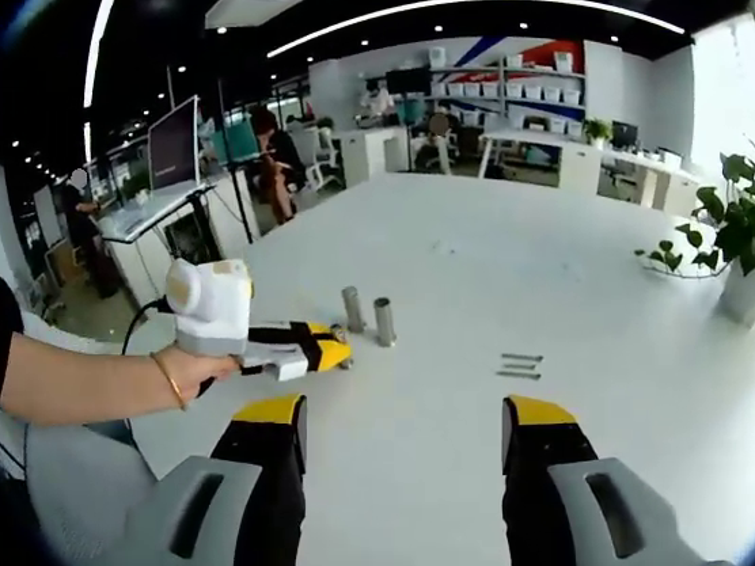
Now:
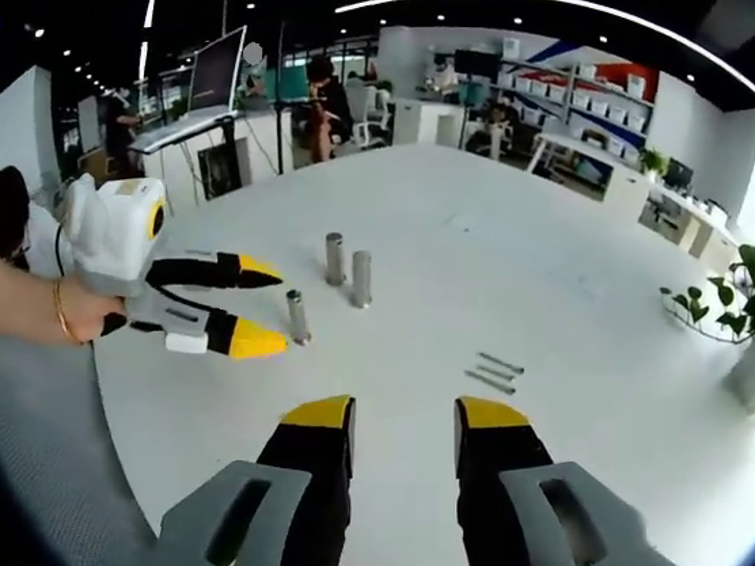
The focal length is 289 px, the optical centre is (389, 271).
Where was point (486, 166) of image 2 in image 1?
[446, 183]
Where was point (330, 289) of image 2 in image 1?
[356, 336]
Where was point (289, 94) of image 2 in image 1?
[239, 152]
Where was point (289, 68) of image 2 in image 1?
[233, 125]
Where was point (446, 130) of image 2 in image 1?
[393, 153]
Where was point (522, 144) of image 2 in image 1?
[467, 147]
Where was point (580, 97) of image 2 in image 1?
[513, 87]
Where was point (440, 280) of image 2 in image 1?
[446, 303]
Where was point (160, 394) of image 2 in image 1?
hidden
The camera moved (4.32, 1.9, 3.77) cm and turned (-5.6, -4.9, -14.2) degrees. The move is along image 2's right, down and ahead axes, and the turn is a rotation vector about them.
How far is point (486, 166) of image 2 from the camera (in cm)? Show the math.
In image 1: (446, 183)
Lens distortion: too large to triangulate
Depth by eye ≈ 87.1 cm
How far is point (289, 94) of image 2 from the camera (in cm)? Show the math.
In image 1: (239, 152)
Lens distortion: too large to triangulate
Depth by eye ≈ 152.0 cm
